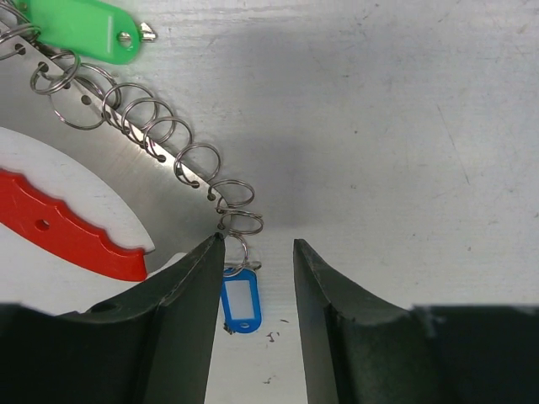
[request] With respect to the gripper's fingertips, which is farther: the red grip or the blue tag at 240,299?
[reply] The red grip.
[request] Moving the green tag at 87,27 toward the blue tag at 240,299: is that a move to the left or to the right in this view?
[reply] Right.
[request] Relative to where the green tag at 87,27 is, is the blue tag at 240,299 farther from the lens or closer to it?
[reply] Farther.
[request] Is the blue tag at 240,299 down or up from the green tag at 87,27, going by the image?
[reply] Down.
